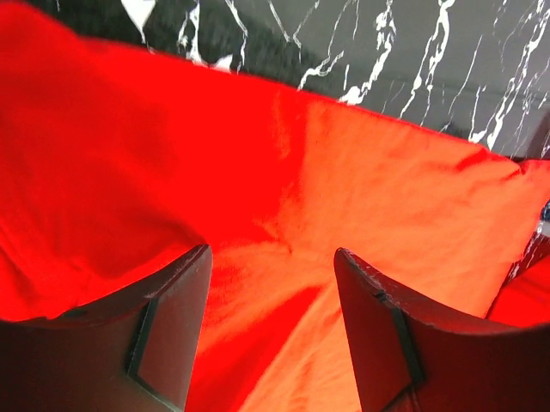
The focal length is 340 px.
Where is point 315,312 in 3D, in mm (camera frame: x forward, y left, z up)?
(250, -30, -78)

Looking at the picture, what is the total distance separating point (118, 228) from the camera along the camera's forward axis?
0.14m

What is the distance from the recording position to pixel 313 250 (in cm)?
21.4

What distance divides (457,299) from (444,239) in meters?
0.16

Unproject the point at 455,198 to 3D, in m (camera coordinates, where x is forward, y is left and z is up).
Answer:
(0.294, -0.158, 0.009)

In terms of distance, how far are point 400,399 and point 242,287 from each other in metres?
0.13

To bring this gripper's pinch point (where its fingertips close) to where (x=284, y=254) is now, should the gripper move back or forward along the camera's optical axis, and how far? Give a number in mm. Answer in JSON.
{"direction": "forward", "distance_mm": 51}

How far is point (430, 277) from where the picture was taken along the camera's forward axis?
1.123 ft

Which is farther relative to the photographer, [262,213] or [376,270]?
[262,213]

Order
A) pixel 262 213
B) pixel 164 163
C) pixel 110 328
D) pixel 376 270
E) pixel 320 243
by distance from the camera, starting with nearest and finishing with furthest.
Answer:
pixel 110 328 < pixel 376 270 < pixel 164 163 < pixel 262 213 < pixel 320 243

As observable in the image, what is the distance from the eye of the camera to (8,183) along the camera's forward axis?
111mm

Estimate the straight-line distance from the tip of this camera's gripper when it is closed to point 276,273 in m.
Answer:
0.06

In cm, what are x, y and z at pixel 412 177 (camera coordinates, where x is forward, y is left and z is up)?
(24.5, -10.0, 2.3)

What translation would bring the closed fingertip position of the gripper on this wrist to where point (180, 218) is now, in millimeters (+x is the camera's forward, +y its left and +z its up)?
(2, 42, 15)

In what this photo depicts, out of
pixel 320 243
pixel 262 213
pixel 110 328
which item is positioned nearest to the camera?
pixel 110 328

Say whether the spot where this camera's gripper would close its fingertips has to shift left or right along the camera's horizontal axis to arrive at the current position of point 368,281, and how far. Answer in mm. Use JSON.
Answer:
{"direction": "right", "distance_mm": 30}

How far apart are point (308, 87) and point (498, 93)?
20.3 centimetres

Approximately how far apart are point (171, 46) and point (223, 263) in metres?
0.10

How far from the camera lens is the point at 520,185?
0.37 meters

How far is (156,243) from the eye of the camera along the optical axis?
15.3 centimetres

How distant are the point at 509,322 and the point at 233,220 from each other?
55.4 centimetres

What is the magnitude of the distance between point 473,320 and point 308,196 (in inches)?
5.02

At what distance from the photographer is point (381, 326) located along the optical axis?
0.09m

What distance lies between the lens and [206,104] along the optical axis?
0.14 m

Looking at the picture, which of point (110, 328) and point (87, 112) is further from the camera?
point (87, 112)

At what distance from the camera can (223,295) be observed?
0.19 metres

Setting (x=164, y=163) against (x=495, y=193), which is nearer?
(x=164, y=163)
